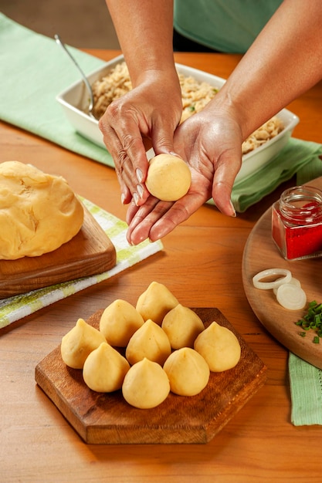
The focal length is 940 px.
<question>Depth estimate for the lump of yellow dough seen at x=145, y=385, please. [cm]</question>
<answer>84.9 cm</answer>
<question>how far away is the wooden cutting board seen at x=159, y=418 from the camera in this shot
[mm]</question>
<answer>858 mm</answer>
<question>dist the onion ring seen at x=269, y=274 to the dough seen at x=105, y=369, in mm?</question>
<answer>247 mm</answer>
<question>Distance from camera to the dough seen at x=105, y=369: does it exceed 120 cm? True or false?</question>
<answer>False</answer>
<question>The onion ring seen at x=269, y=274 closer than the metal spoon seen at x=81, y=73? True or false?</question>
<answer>True</answer>
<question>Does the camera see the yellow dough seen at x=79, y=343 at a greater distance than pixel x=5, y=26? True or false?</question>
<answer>False</answer>
